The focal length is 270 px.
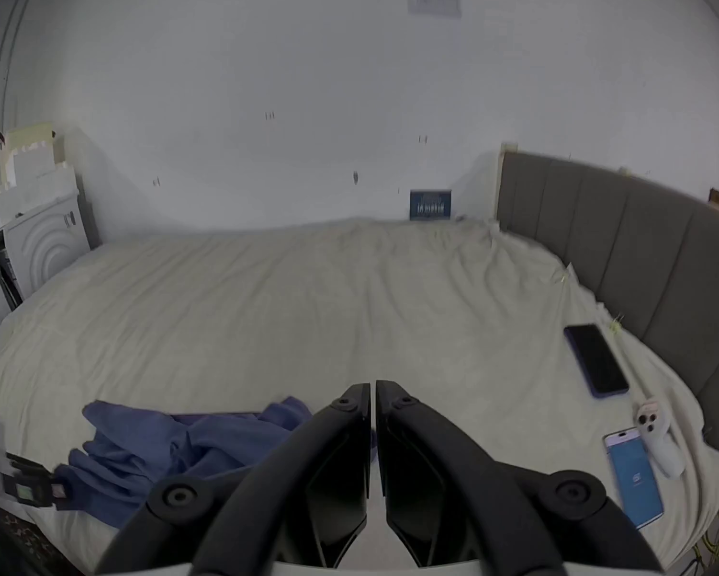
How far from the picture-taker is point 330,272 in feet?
2.201

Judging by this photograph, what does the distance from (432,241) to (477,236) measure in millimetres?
161

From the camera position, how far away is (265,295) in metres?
0.588

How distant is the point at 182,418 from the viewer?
0.318m

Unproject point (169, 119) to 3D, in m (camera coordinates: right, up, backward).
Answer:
(-0.881, 0.732, -0.874)

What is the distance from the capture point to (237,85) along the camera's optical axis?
32.57 inches

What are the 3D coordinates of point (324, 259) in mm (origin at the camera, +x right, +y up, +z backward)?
(-95, 76, -738)

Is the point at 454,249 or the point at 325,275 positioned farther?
the point at 454,249

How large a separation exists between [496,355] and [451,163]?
86.9 centimetres

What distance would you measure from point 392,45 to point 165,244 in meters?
1.220

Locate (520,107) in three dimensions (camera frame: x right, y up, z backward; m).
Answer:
(0.673, 0.754, -0.836)

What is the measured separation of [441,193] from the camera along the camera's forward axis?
41.43 inches

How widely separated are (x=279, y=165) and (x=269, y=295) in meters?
0.671

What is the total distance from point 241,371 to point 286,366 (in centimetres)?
7.7

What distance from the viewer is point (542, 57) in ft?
2.279

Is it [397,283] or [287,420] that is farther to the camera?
[397,283]

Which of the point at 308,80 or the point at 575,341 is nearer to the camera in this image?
the point at 575,341

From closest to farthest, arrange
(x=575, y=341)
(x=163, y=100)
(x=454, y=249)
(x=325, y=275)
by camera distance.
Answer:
(x=575, y=341), (x=325, y=275), (x=454, y=249), (x=163, y=100)

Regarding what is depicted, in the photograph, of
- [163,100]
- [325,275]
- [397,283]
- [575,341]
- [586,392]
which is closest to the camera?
[586,392]

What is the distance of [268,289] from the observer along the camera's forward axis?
0.612m

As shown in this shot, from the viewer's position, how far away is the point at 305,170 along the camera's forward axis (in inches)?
40.07

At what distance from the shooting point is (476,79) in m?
0.800

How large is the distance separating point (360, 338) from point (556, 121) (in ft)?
4.122
